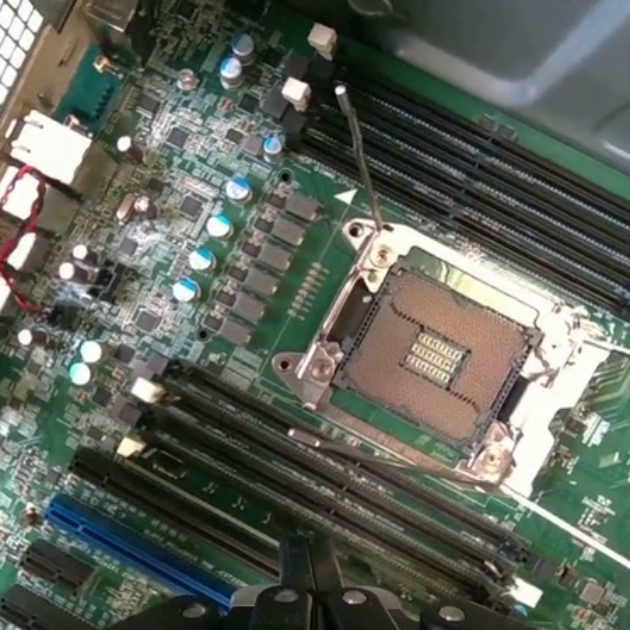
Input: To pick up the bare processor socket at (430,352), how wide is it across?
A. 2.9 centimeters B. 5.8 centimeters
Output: B.
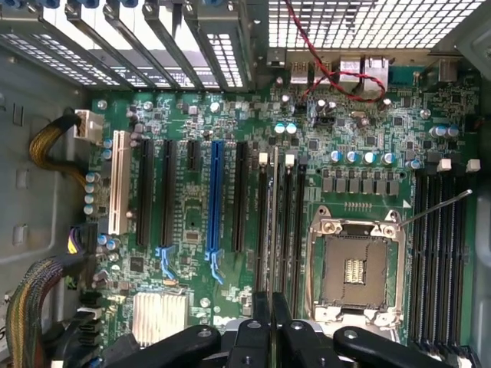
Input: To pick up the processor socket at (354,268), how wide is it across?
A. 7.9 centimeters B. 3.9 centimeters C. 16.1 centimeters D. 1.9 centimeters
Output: A.
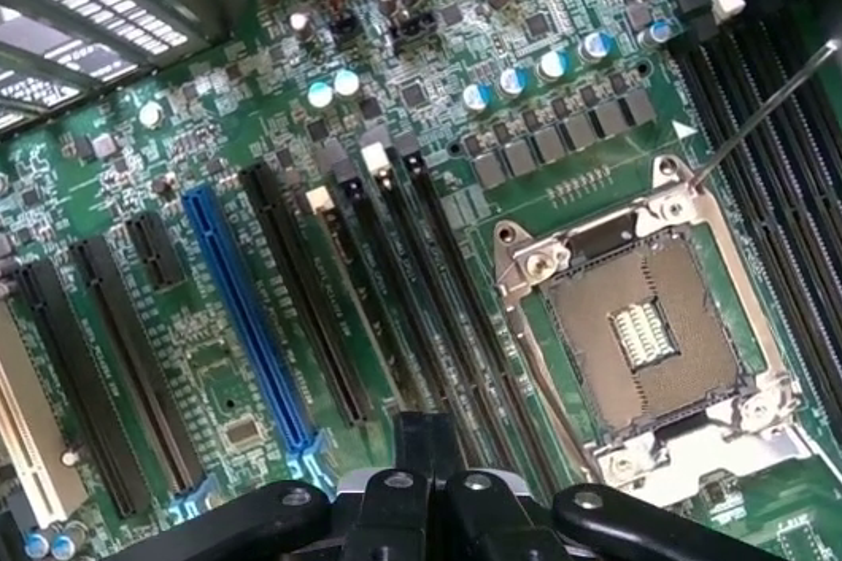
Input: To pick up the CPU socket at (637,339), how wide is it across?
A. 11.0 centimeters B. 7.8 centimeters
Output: B.
